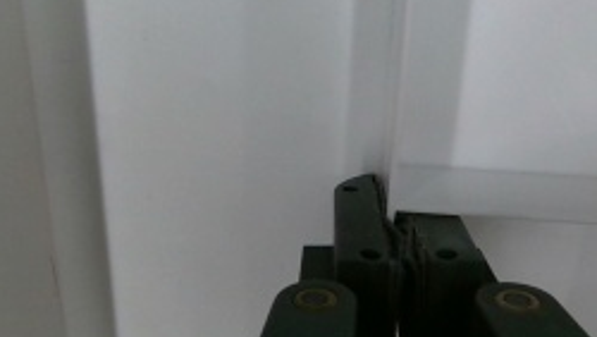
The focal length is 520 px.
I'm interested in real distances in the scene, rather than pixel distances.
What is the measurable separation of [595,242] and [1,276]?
119mm

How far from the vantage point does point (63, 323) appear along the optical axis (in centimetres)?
12.2

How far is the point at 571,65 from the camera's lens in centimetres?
9.2

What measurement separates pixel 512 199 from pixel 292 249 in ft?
0.159

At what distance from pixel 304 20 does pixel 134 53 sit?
3.4cm

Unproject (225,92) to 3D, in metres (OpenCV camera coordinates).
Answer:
(-0.014, -0.015, 0.104)

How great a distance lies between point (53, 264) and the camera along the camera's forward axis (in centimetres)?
11.8

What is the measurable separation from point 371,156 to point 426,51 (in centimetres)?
2.3

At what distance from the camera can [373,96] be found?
9.9 cm

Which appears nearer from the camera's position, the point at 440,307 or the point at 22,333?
the point at 440,307

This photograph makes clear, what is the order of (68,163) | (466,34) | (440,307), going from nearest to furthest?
(440,307), (466,34), (68,163)

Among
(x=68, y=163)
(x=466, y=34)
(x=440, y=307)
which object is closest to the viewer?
(x=440, y=307)

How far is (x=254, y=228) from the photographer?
0.111m

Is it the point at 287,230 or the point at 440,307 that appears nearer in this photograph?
the point at 440,307

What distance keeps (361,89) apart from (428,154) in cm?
1.8

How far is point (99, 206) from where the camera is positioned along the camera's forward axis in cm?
11.5

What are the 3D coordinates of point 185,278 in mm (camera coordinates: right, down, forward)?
(-25, 25, 117)

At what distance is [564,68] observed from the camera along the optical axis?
0.302 ft

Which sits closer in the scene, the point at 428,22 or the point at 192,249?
the point at 428,22

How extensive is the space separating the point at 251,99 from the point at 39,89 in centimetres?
4.3

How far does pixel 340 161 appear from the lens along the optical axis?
10.4 cm

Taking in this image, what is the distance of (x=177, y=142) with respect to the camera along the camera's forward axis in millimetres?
109

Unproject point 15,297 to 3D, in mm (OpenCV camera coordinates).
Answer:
(-58, 27, 110)
